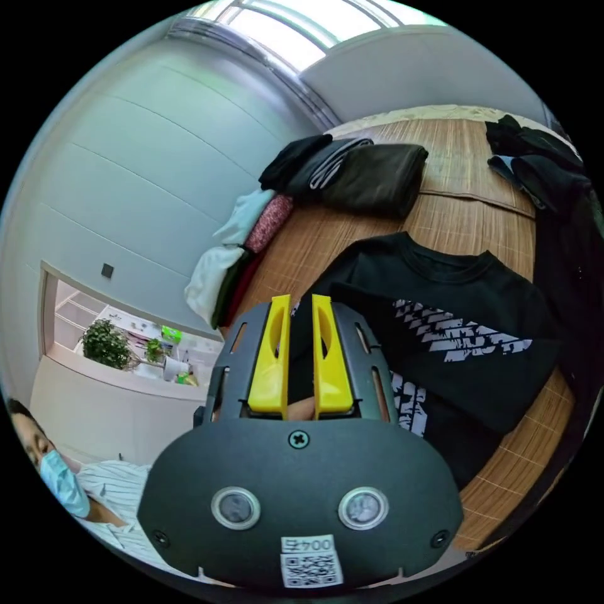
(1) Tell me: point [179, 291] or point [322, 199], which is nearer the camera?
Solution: point [322, 199]
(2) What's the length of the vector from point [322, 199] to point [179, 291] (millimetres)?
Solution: 1566
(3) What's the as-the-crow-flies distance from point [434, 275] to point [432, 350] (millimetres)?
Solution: 165
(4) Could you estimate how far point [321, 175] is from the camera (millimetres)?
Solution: 588
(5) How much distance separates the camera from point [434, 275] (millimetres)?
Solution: 329
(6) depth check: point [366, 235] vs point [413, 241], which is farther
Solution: point [366, 235]
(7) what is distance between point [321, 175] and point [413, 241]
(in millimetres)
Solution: 459
